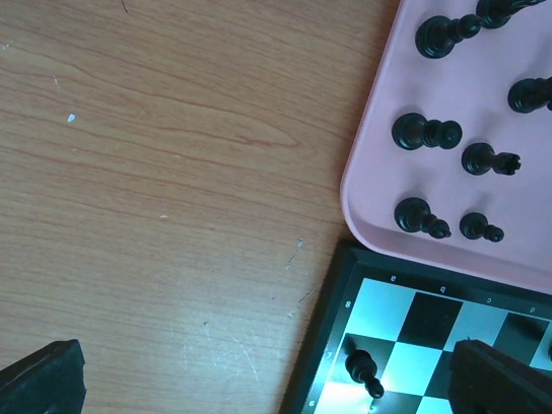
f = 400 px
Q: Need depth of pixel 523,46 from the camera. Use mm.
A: 213 millimetres
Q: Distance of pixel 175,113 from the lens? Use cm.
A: 19 centimetres
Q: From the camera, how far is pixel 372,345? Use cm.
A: 22 centimetres
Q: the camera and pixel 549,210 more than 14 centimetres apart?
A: yes
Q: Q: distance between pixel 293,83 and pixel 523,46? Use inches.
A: 5 inches
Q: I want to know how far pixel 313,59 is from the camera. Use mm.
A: 197 millimetres
